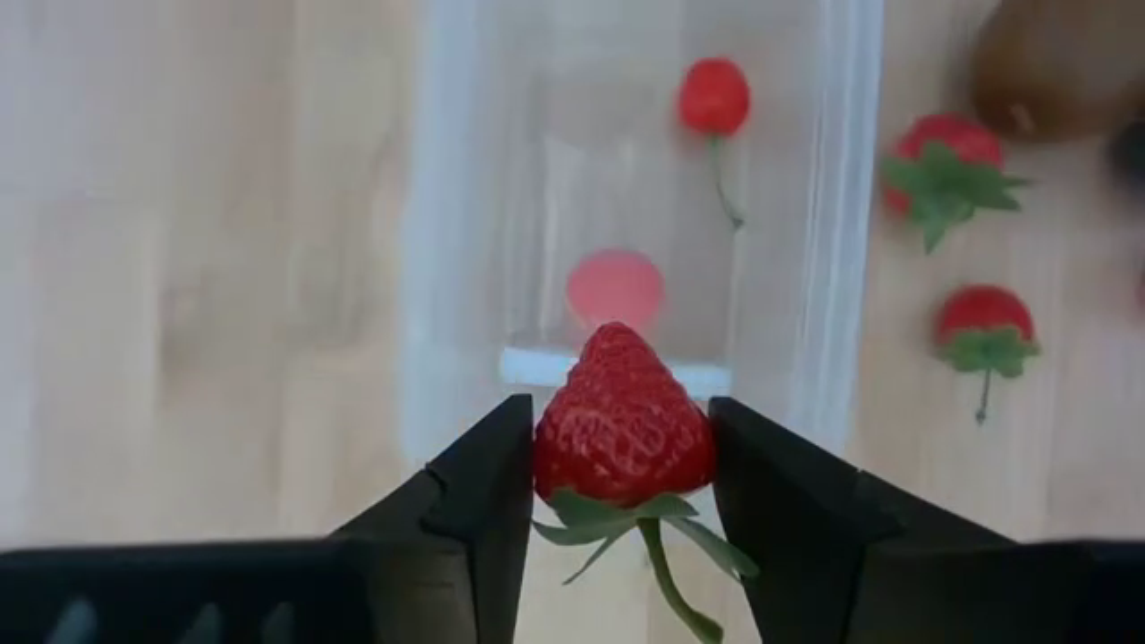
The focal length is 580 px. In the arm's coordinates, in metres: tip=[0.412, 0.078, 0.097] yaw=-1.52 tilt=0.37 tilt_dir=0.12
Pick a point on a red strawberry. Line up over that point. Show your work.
Red strawberry: at (621, 426)
Where the gripper would land: (630, 428)
Gap right in the picture ≈ -0.003 m
Gap up in the picture ≈ 0.004 m
Picture right, in the arm's axes = (cos(yaw), sin(yaw)) = (cos(-1.52), sin(-1.52)) = (0.051, -0.999)
Picture up, in the arm's axes = (-sin(yaw), cos(yaw)) = (0.999, 0.051)
Move = gap right * picture right + gap up * picture up = -0.003 * (0.051, -0.999) + 0.004 * (0.999, 0.051) = (0.004, 0.003) m
Target = tip + move = (0.412, 0.078) + (0.004, 0.003) = (0.416, 0.081) m
Distance to move = sqrt(0.004^2 + 0.003^2) = 0.005 m
Lined up to begin with (within 0.02 m)? 0.005 < 0.02, so yes
